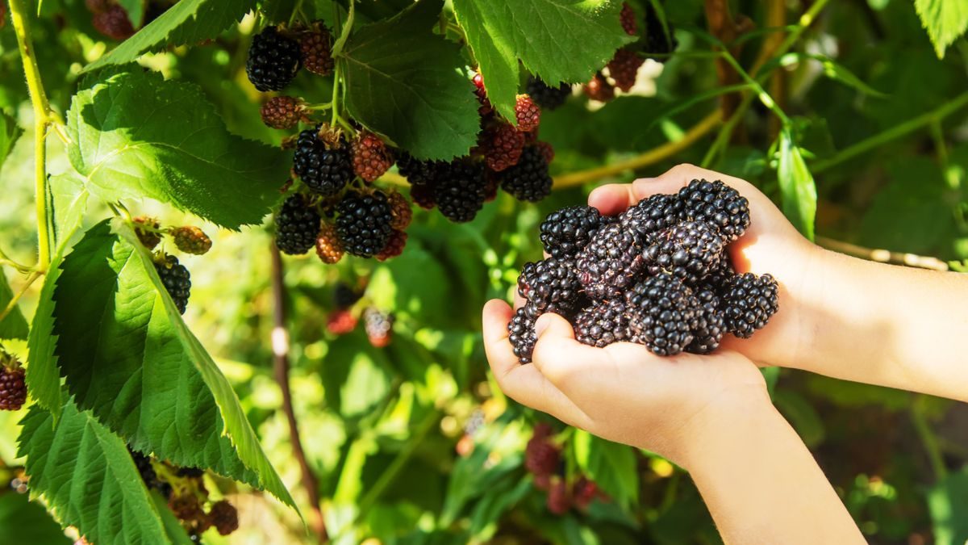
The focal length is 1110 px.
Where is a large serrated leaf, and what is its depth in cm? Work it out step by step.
Position in the image: (148, 362)
Opposite edges: (68, 255), (289, 503)
Span in pixels = √((289 − 68)² + (503 − 255)²) = 332 px
Physical span ≈ 10.7 cm
Depth = focal length × physical span ÷ span in pixels = 1110 × 10.7 ÷ 332 = 35.8 cm
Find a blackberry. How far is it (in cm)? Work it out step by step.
Position in the image: (686, 251)
Opposite edges: (644, 257), (723, 245)
Span in pixels = √((723 − 644)² + (257 − 245)²) = 80 px
Physical span ≈ 2.8 cm
Depth = focal length × physical span ÷ span in pixels = 1110 × 2.8 ÷ 80 = 38.9 cm
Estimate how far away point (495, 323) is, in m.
0.432
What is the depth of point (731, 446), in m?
0.375
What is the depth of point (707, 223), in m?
0.396
